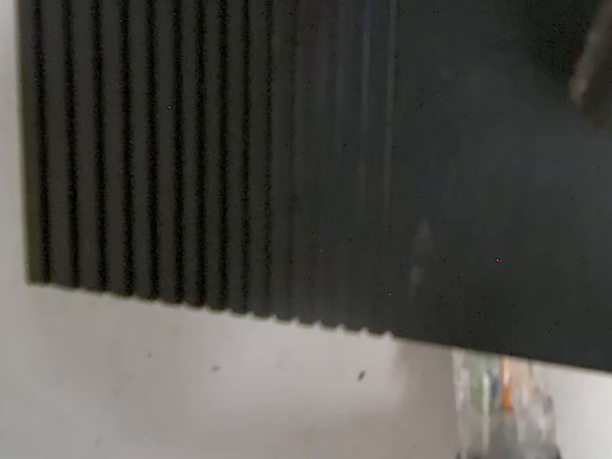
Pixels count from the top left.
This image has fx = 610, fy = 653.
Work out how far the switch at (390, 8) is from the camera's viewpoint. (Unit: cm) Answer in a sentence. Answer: The depth of the switch at (390, 8) is 6.5 cm.
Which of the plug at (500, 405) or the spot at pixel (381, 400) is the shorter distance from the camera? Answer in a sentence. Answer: Out of the plug at (500, 405) and the spot at pixel (381, 400), closest to the camera is the plug at (500, 405).
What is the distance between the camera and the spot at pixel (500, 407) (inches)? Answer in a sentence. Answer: From the viewpoint of this photo, the spot at pixel (500, 407) is 3.3 in away.
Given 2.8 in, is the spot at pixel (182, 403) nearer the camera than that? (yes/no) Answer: No.
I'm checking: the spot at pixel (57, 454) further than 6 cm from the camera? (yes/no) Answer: Yes.
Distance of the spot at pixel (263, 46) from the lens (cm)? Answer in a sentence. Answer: In camera coordinates, the spot at pixel (263, 46) has a depth of 7.2 cm.
